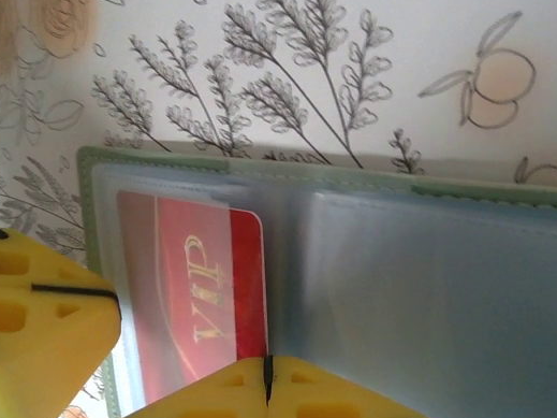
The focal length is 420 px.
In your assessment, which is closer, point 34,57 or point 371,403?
point 371,403

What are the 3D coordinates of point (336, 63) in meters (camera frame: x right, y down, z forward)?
(0.012, -0.030, 0.088)

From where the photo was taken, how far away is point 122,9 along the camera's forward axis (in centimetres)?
11.1

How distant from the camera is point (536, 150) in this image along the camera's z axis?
7.5 cm

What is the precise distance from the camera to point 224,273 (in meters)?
0.11

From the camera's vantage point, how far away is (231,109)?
10.2cm

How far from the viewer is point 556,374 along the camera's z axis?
0.262ft

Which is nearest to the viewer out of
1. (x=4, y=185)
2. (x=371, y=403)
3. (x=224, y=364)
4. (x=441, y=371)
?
(x=371, y=403)

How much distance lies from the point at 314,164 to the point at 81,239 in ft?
0.30

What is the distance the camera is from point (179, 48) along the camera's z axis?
0.346 ft

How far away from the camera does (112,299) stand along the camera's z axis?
0.11 meters

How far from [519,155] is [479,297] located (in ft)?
0.09

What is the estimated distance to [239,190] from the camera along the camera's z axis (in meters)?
0.10

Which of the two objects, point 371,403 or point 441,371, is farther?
point 441,371

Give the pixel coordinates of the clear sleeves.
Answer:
(430, 305)

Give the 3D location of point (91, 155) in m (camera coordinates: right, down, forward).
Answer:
(-0.059, -0.017, 0.130)

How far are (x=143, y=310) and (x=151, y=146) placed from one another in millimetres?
52

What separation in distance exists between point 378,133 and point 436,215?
0.79 inches
